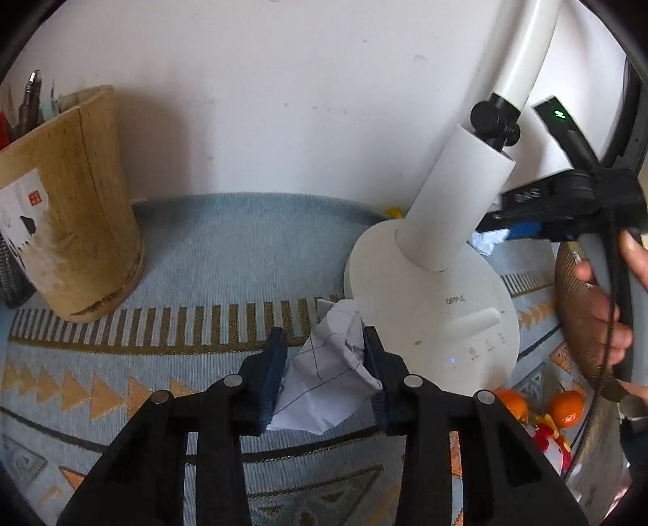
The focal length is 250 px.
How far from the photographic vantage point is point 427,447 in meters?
0.05

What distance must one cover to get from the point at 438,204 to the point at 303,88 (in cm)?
12.1

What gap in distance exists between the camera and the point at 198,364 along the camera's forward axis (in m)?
0.11

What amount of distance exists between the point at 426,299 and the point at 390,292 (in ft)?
0.09

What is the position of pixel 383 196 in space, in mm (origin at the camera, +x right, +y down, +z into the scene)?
(60, -71, 227)

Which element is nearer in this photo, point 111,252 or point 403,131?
point 111,252

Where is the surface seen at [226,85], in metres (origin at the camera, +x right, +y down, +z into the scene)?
(-0.064, -0.124, 0.125)

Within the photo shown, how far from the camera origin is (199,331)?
0.12 m

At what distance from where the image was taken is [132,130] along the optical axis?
123mm

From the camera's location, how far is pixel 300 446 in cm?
9.7

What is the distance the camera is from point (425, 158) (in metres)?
0.20

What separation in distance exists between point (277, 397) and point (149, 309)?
0.10 meters

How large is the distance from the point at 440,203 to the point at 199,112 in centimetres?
17.5

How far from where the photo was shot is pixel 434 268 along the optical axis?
17.0 centimetres

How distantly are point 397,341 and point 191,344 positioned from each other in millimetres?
112

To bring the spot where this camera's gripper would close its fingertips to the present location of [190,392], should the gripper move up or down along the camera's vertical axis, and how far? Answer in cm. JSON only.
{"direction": "down", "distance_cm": 2.6}

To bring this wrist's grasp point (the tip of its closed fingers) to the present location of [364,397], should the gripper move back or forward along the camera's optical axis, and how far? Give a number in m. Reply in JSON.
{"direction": "back", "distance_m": 0.051}

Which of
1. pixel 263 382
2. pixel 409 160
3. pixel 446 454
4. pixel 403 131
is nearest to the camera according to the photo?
pixel 446 454

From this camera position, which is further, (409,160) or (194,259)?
(409,160)

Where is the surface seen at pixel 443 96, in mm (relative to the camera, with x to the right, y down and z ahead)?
(102, -145, 152)

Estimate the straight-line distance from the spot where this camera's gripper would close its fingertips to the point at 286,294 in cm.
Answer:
3.6

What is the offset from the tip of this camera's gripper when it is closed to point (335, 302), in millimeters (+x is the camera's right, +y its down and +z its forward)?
(9, -15, 25)

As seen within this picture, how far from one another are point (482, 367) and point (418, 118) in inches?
7.66

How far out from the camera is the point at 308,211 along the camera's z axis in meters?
0.20

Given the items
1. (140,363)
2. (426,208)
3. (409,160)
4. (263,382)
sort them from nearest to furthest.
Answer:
(263,382) < (140,363) < (426,208) < (409,160)

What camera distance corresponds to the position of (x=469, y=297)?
0.533 ft

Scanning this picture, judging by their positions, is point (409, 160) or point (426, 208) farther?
point (409, 160)
